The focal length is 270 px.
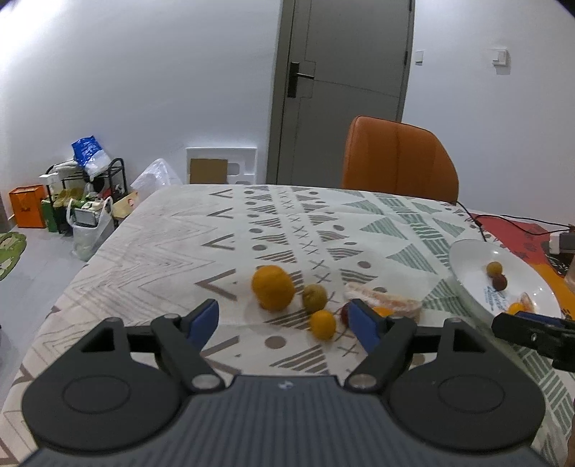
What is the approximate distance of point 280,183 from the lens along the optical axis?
1.725 meters

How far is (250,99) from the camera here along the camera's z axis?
56.52 inches

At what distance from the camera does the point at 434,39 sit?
41.12 inches

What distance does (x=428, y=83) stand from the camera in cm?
121.8

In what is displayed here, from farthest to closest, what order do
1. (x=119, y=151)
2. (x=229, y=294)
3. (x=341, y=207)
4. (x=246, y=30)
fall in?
(x=119, y=151), (x=246, y=30), (x=341, y=207), (x=229, y=294)

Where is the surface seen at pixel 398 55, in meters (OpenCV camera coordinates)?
(0.744, -1.209, 1.330)

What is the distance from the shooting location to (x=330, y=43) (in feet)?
4.201

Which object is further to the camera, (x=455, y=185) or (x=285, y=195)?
(x=455, y=185)

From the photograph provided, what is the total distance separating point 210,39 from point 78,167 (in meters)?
1.153

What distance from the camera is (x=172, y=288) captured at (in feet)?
0.821

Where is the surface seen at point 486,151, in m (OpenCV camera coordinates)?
(0.885, -0.391, 0.877)

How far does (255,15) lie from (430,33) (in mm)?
1058

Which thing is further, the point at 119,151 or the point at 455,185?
the point at 119,151

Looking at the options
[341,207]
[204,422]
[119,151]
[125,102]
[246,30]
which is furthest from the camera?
[119,151]

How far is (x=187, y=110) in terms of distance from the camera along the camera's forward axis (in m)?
1.418

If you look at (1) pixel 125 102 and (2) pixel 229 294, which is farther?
(1) pixel 125 102

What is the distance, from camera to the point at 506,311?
0.248 meters

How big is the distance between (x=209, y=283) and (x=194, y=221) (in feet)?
0.475

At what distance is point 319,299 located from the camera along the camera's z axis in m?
0.242

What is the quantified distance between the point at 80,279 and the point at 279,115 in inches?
59.45

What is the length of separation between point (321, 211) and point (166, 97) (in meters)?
1.463

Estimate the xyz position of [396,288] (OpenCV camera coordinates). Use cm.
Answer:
(12.8, 5.5, 28.5)

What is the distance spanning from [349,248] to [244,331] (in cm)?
18.3
